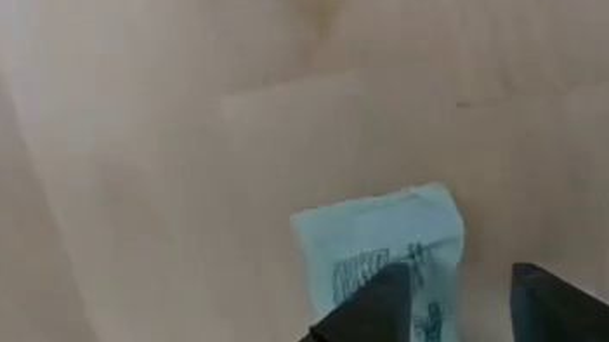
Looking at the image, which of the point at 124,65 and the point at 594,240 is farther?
the point at 124,65

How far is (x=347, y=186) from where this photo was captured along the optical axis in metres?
0.116

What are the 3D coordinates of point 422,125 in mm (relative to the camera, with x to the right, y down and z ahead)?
(23, -9, 109)

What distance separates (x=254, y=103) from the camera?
119mm

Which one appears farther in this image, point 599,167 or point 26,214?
point 26,214

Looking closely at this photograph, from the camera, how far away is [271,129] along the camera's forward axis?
0.119 m

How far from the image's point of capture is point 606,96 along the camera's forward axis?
0.098m

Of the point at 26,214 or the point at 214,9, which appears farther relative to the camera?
the point at 26,214

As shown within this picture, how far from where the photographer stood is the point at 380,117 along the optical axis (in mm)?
112

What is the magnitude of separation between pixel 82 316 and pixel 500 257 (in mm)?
101

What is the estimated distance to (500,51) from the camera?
10.2 cm

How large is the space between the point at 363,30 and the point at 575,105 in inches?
1.69

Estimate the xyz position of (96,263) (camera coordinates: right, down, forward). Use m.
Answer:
(-0.047, 0.022, 0.141)

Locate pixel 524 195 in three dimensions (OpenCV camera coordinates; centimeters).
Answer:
(4.4, 0.5, 10.6)

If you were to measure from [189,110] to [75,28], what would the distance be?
0.095 ft

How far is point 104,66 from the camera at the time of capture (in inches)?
5.03

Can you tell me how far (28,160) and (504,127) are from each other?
0.105 m

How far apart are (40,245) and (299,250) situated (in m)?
0.064

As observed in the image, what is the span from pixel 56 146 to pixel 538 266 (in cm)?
10.8

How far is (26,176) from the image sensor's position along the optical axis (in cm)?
14.0

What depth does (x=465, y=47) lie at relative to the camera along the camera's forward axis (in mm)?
104
